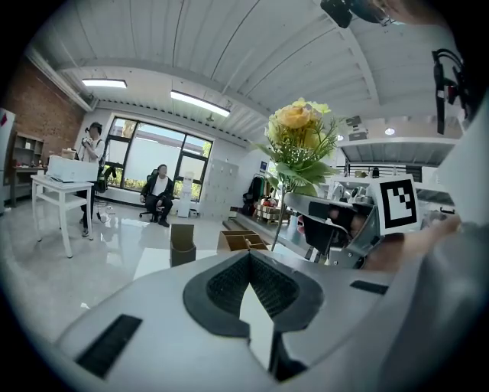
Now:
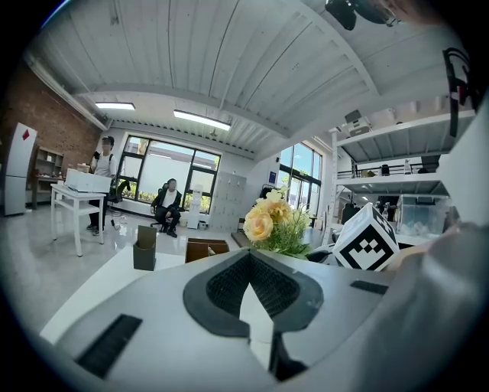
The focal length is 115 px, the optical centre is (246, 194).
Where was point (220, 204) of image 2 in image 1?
[212, 192]
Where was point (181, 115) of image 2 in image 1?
[177, 97]
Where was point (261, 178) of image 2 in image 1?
[252, 167]
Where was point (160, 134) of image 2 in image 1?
[149, 116]
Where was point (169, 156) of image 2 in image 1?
[156, 140]
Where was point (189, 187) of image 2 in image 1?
[178, 174]
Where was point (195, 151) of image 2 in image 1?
[186, 135]
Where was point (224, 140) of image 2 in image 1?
[218, 126]
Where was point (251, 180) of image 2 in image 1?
[243, 168]
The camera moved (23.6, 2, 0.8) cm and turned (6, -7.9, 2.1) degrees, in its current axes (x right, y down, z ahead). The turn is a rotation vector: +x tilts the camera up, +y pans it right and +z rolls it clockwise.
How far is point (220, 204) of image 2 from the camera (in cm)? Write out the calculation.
Match in image 1: (212, 192)
Lens distortion: small
Corrected for the turn = (212, 192) rotated by (-6, 7.9, -2.1) degrees = (229, 205)
Parallax in x = 229 - 220 = 9 px, too small to triangulate
Estimated depth: about 332.9 cm
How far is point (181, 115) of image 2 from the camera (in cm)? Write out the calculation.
Match in image 1: (177, 97)
Lens distortion: too large to triangulate
Estimated depth: about 181.1 cm
